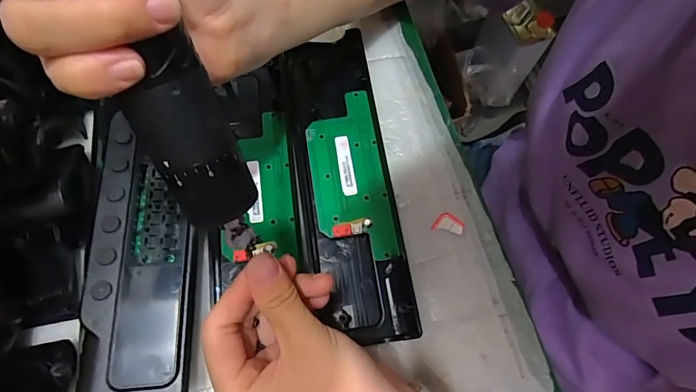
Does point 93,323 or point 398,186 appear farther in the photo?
point 398,186

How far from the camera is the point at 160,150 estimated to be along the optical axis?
15.3cm

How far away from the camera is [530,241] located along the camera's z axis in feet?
1.256

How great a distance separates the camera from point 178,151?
15.4cm

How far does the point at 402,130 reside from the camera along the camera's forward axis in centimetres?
32.9

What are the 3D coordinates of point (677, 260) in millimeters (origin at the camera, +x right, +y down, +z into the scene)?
(188, 37, 228)

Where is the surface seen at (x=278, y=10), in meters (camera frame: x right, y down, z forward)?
(-0.033, -0.088, 0.190)

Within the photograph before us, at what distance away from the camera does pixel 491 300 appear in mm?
287

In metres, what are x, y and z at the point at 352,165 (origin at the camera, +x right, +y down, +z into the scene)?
(0.003, -0.024, 0.308)

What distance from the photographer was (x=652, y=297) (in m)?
0.243

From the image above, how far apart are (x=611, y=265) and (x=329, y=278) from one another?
0.639ft

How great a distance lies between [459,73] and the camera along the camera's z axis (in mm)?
1110

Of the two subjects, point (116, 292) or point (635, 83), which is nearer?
point (635, 83)

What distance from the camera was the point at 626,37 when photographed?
0.227m

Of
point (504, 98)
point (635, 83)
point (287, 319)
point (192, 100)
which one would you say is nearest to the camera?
point (192, 100)

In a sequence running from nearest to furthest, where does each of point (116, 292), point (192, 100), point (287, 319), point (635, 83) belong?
point (192, 100), point (287, 319), point (635, 83), point (116, 292)

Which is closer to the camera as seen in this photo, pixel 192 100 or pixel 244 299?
pixel 192 100

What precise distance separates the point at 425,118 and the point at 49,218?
28.7 centimetres

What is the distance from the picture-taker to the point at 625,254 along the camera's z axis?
25.9cm

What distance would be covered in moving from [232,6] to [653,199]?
0.831ft

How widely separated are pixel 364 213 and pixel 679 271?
0.191 meters

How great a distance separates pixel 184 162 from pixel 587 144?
24.8cm

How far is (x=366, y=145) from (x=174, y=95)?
18.5cm
